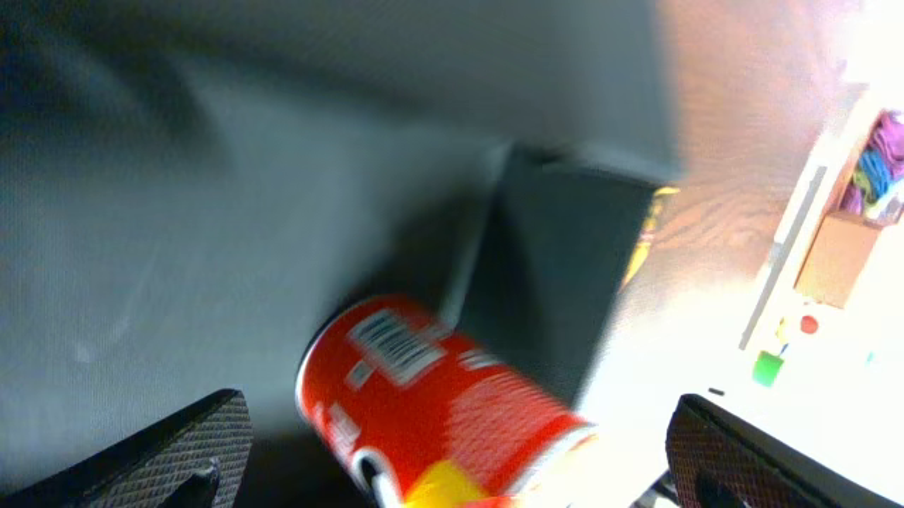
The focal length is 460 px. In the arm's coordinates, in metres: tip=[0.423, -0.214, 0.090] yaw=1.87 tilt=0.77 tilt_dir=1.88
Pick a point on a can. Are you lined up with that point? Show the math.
Can: pixel (447, 435)
Where the gripper would land if lowered vertically: (257, 263)
Gap right in the picture ≈ 0.022 m
Gap up in the picture ≈ -0.040 m
Picture right, in the arm's axes = (cos(yaw), sin(yaw)) = (cos(1.87), sin(1.87)) = (-0.295, 0.956)
Picture up, in the arm's axes = (-sin(yaw), cos(yaw)) = (-0.956, -0.295)
Move = gap right × picture right + gap up × picture up = 0.022 × (-0.295, 0.956) + (-0.040) × (-0.956, -0.295) = (0.032, 0.033) m
New position = tip + move = (0.423, -0.214) + (0.032, 0.033) = (0.455, -0.181) m
Distance to move = √(0.032² + 0.033²) = 0.046 m
Lined up (within 0.02 m)? 0.046 ≥ 0.02, so no
